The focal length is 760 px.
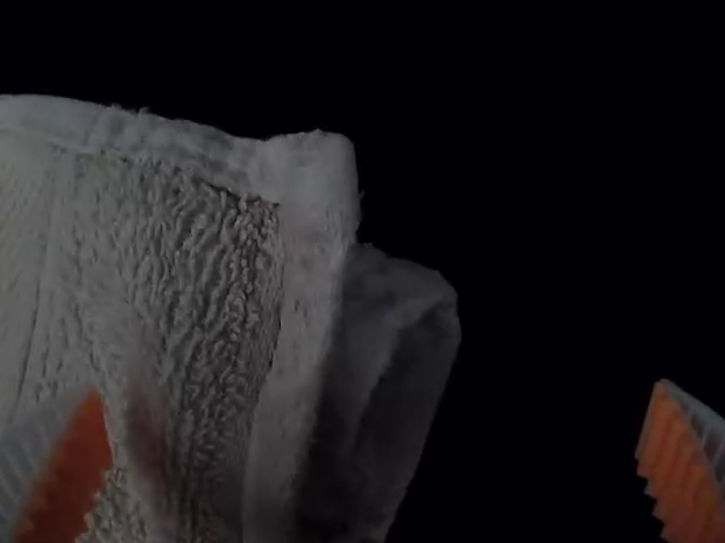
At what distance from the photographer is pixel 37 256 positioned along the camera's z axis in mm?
150

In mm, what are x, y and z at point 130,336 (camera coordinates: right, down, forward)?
(-45, 13, 141)

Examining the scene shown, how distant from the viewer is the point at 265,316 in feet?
0.446

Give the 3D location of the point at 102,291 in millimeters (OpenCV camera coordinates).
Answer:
(-52, 4, 144)

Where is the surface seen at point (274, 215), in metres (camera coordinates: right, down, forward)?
(-0.016, -0.010, 0.136)

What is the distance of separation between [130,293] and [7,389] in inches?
1.63

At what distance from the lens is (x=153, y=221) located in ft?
0.463

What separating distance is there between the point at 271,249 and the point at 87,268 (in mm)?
41

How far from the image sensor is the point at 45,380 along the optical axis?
5.79 inches

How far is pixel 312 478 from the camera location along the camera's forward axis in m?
0.128

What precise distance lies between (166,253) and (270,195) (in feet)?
0.076

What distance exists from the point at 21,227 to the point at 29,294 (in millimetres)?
15

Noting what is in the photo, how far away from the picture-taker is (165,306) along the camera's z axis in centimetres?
13.9

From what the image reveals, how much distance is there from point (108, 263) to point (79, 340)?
1.8 centimetres

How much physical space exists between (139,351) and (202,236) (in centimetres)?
2.6

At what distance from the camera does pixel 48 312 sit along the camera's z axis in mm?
148

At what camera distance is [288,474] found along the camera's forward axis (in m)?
0.128

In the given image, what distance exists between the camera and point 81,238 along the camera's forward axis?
14.6 cm
